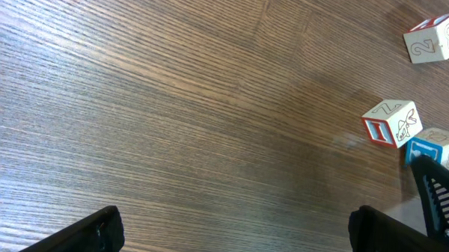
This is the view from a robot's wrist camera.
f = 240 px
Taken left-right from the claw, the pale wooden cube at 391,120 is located 12.5 cm to the right.
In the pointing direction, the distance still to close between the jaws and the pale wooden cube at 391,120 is 11.1 cm.
